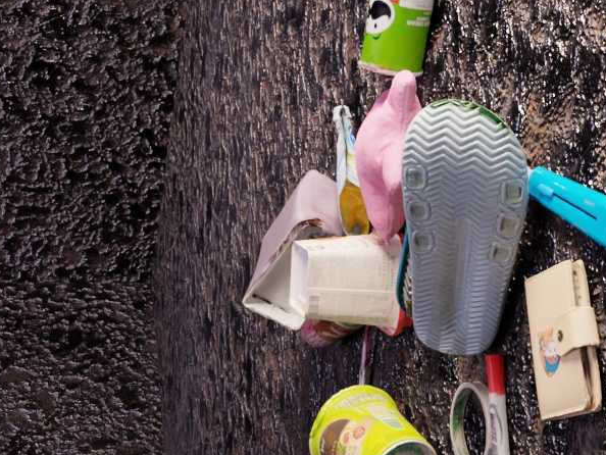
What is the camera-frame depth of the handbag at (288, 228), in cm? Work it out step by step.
Opposite edges: (327, 176), (266, 317)
Real span across the line of sight ≈ 19.8 cm
Apparent span = √((327 - 266)² + (317 - 176)²) = 154 px
Focal length ≈ 940 px
Depth = focal length × real span / apparent span = 940 × 19.8 / 154 = 120.9 cm
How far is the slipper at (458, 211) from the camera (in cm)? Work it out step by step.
Opposite edges: (464, 101), (464, 355)
Real span across the line of sight ≈ 21.9 cm
Apparent span = 355 - 101 = 254 px
Depth = focal length × real span / apparent span = 940 × 21.9 / 254 = 81.0 cm
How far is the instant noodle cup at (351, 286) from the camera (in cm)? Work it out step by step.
Opposite edges: (290, 279), (396, 279)
Real span across the line of sight ≈ 11.9 cm
Apparent span = 396 - 290 = 106 px
Depth = focal length × real span / apparent span = 940 × 11.9 / 106 = 105.5 cm
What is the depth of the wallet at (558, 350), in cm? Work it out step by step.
Opposite edges: (556, 263), (575, 416)
Real span across the line of sight ≈ 11.8 cm
Apparent span = √((575 - 556)² + (416 - 263)²) = 154 px
Depth = focal length × real span / apparent span = 940 × 11.8 / 154 = 72.0 cm
